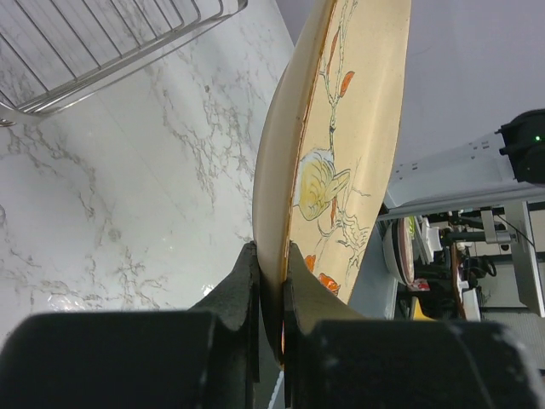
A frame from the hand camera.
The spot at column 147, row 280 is 0 cm above the countertop.
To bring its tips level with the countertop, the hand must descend 22 cm.
